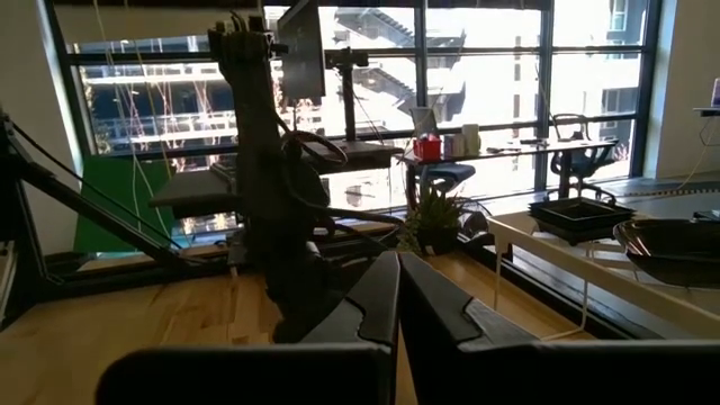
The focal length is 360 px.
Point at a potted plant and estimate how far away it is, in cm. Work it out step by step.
Pixel: (429, 236)
Opposite edges: (425, 253), (438, 192)
Size in pixels = √((438 − 425)² + (253 − 192)²) = 62 px
True size ≈ 11.7 cm
Distance = focal length × true size ÷ size in pixels = 360 × 11.7 ÷ 62 = 67.9 cm
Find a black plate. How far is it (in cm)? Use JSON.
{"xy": [671, 245], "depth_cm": 22.9}
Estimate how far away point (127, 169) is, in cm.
284.5
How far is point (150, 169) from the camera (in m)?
2.98
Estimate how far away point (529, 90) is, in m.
3.76
